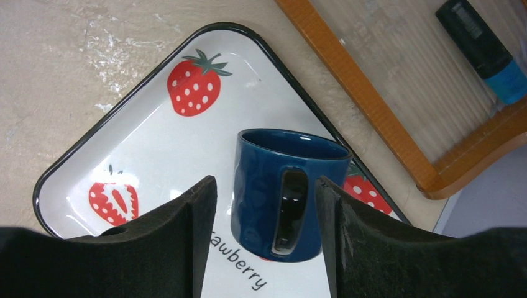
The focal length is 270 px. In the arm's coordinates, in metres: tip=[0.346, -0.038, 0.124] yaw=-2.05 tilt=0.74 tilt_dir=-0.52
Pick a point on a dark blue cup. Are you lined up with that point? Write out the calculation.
Dark blue cup: at (284, 158)
Spot straight below the gripper: (264, 169)
Offset right in the picture ≈ 0.013 m
Offset up in the picture ≈ 0.008 m
Picture right, in the arm's axes = (cos(yaw), sin(yaw)) = (cos(-2.05), sin(-2.05)) = (-0.461, -0.887)
Picture up, in the arm's axes = (-sin(yaw), cos(yaw)) = (0.887, -0.461)
Move = offset right × picture right + offset up × picture up = 0.013 × (-0.461, -0.887) + 0.008 × (0.887, -0.461) = (0.001, -0.015) m
Goal = tip + move = (0.346, -0.038) + (0.001, -0.015) = (0.347, -0.053) m
Distance to move = √(0.001² + (-0.015)²) = 0.015 m
Lined up (within 0.02 m)? 0.015 < 0.02, so yes
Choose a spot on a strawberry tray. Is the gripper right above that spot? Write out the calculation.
Strawberry tray: at (222, 89)
Spot straight below the gripper: (264, 169)
Offset right in the picture ≈ -0.037 m
Offset up in the picture ≈ 0.058 m
Picture right, in the arm's axes = (cos(yaw), sin(yaw)) = (cos(-2.05), sin(-2.05)) = (-0.461, -0.887)
Picture up, in the arm's axes = (-sin(yaw), cos(yaw)) = (0.887, -0.461)
Move = offset right × picture right + offset up × picture up = -0.037 × (-0.461, -0.887) + 0.058 × (0.887, -0.461) = (0.069, 0.006) m
Goal = tip + move = (0.346, -0.038) + (0.069, 0.006) = (0.415, -0.032) m
Distance to move = √(0.069² + 0.006²) = 0.069 m
Lined up (within 0.02 m)? 0.069 ≥ 0.02, so no
